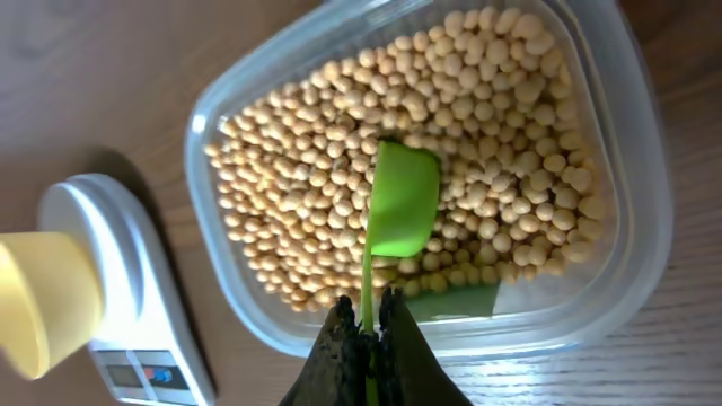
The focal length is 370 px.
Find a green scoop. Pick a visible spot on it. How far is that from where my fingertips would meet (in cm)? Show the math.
Where the fingertips would meet: at (356, 335), depth ≈ 9.5 cm
Green scoop: at (404, 203), depth ≈ 12.5 cm
Forward = object depth - fingertip depth = 12.5 - 9.5 = 3.0 cm
Right of the fingertips ≈ 1.6 cm
Down from the fingertips ≈ -3.4 cm
Straight-line distance = √(forward² + right² + down²) = √(3.0² + 1.6² + (-3.4)²) = 4.8 cm
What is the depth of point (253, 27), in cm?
21.9
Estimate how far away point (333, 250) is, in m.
0.15
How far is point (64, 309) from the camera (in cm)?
26.5
